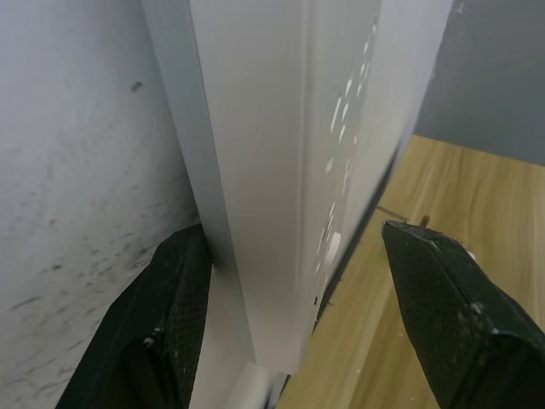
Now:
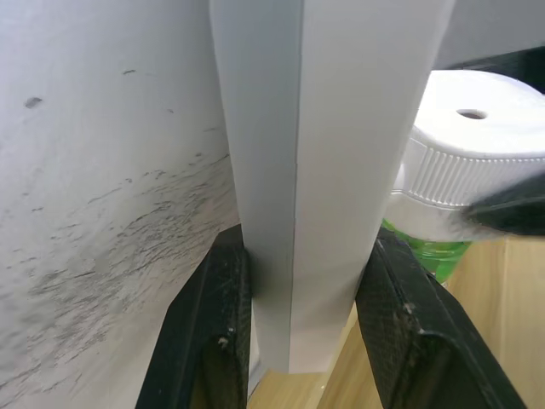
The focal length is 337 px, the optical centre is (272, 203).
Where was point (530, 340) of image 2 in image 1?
out of view
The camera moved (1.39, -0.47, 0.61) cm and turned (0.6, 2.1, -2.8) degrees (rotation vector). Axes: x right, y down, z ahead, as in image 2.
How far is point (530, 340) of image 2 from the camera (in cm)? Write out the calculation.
In image 1: out of view, so can't triangulate
Depth by eye ≈ 33.9 cm
